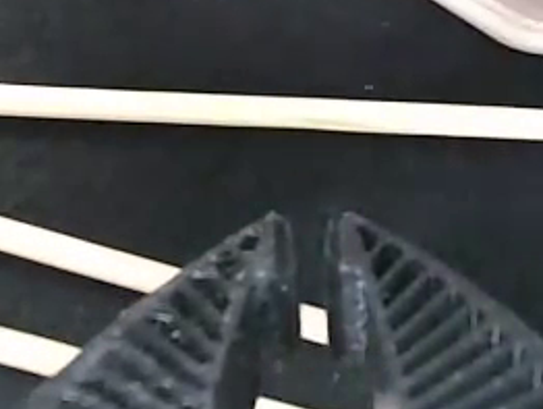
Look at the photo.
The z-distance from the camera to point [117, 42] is 0.18 meters.
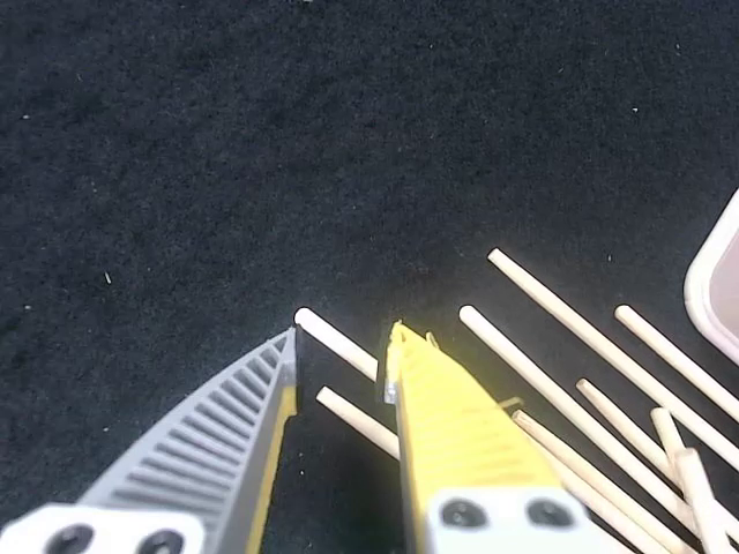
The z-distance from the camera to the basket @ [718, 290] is 0.18 meters.
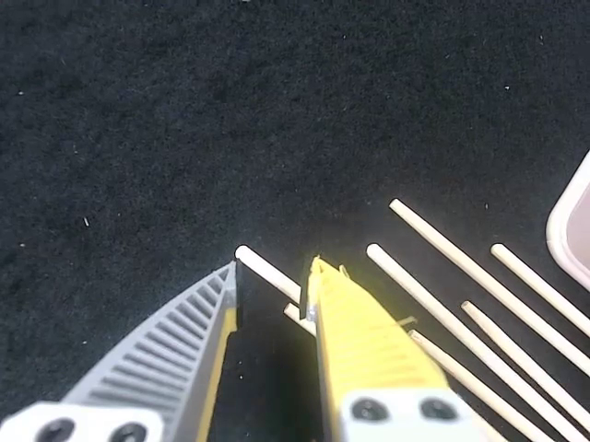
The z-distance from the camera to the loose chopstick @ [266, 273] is 0.16 meters.
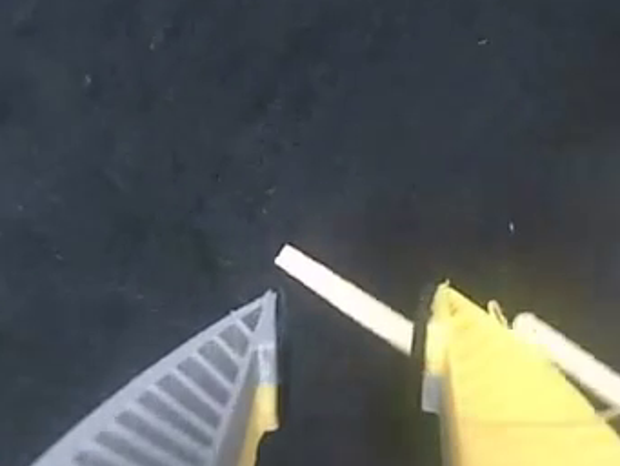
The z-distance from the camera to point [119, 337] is 0.16 meters.
